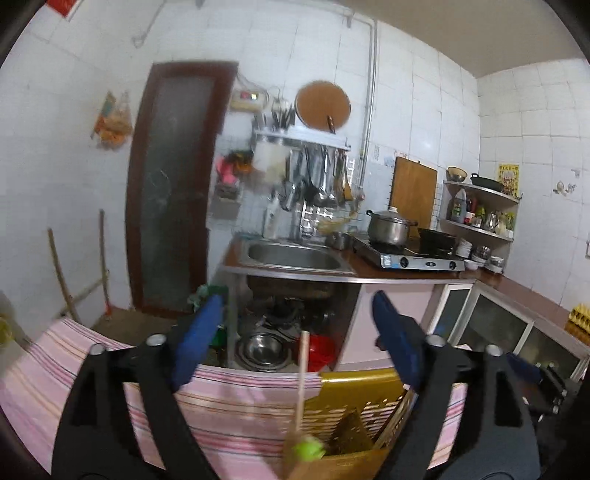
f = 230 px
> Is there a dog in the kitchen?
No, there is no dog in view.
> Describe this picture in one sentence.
Two dark gripper arms reach over a striped cloth and a yellow basket in a white-tiled kitchen with a sink, a stove and hanging utensils.
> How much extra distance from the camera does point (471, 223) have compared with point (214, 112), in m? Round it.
My estimate is 0.2 meters.
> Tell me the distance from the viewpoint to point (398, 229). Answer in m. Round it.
1.1 meters.
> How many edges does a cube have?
A cube has twelve edges.
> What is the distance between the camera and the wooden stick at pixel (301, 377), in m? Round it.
It's roughly 0.2 meters from the lens.
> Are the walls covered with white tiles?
Yes, the walls have white tiles.
